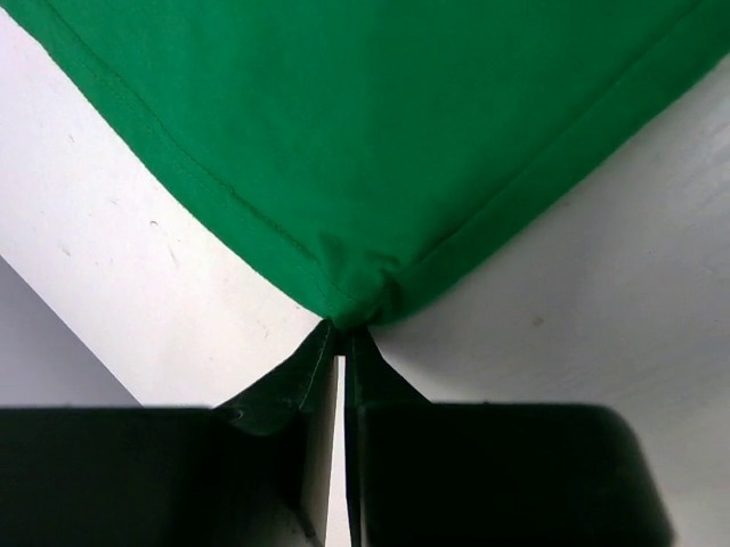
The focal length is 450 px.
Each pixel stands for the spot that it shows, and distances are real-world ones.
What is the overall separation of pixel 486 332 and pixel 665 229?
0.162 ft

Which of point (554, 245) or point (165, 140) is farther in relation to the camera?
point (165, 140)

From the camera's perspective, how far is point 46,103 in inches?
7.55

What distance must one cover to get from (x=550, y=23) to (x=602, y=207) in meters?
0.036

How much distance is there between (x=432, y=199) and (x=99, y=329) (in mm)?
273

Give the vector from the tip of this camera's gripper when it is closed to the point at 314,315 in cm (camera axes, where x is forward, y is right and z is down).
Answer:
(1.0, -1.1, -0.5)

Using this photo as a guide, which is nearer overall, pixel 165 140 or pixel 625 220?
pixel 625 220

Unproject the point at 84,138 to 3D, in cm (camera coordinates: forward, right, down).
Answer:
(18.8, -11.7, -6.1)

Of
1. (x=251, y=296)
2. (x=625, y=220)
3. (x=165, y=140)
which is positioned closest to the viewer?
(x=625, y=220)

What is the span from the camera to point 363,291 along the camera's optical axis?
13.1 centimetres

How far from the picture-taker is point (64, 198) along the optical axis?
0.228 meters

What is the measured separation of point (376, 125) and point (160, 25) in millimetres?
76

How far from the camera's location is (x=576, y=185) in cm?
9.0

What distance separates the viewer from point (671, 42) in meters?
0.070

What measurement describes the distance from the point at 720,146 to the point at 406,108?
58mm

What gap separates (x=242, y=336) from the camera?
0.195 m

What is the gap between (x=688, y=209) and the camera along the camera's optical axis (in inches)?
3.21

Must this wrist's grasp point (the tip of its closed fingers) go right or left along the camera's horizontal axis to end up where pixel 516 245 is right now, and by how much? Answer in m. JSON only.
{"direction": "right", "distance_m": 0.042}

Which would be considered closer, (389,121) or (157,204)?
(389,121)

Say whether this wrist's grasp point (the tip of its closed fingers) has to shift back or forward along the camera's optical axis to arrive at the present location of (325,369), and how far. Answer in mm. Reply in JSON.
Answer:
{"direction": "back", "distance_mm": 38}

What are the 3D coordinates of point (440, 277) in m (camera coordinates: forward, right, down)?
(0.117, 0.021, -0.001)

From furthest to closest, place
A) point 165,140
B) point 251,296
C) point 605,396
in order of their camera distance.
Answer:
point 251,296, point 165,140, point 605,396

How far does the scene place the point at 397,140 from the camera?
0.343 ft

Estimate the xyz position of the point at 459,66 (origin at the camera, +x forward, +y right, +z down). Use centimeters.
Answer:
(8.9, 2.0, -4.3)

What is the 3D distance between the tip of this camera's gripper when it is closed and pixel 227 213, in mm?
57

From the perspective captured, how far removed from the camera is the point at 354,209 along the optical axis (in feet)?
0.398

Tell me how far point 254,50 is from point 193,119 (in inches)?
1.50
